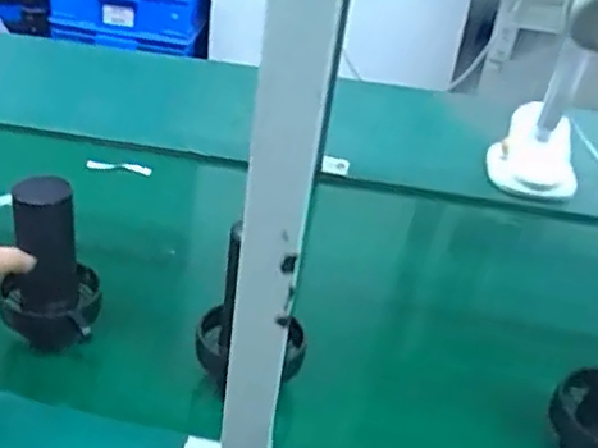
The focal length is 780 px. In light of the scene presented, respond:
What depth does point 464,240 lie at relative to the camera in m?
1.108

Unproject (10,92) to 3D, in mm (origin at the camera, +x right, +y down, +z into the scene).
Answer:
(-451, -207, 1192)

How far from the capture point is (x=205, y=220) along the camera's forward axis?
3.683ft

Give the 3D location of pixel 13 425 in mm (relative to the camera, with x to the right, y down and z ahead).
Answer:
(-244, 173, 637)

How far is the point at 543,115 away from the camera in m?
1.142

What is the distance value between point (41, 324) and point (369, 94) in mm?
719

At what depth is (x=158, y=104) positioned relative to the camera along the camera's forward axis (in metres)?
1.221

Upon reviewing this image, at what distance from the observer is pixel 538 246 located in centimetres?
109.1

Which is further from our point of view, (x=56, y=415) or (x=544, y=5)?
(x=544, y=5)

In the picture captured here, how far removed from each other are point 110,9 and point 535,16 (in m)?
0.973

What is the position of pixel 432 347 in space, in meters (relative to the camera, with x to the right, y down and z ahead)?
(0.144, 0.138, 0.895)

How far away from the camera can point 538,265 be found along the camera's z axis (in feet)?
3.603

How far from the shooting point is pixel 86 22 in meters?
1.989

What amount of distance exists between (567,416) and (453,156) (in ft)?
1.748

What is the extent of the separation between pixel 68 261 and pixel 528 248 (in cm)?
63.0

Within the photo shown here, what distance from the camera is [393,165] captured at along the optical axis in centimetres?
113.7

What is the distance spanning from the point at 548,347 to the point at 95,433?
1.534ft

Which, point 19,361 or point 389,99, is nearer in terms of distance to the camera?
point 19,361

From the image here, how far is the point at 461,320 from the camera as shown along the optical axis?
0.901 meters

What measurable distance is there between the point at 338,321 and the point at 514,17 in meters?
1.059

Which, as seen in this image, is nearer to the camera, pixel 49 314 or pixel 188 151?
pixel 49 314

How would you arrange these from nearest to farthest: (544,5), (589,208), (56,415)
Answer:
(56,415), (589,208), (544,5)

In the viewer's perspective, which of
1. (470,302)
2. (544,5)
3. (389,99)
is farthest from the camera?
(544,5)
